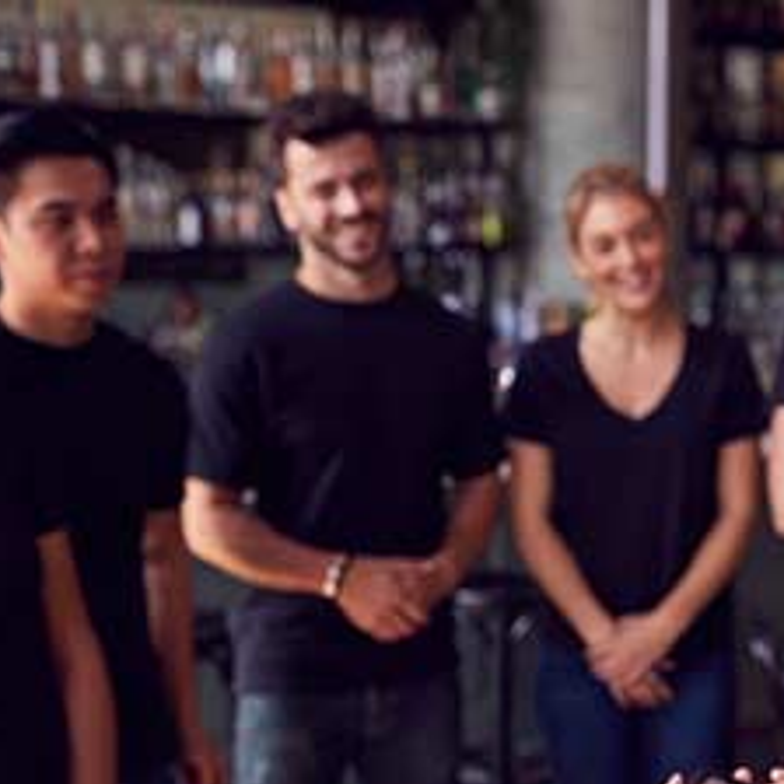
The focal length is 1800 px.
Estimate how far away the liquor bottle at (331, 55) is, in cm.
659.2
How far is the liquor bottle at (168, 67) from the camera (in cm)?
624.2
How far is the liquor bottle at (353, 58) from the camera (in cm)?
664.8
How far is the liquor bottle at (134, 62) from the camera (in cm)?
617.2
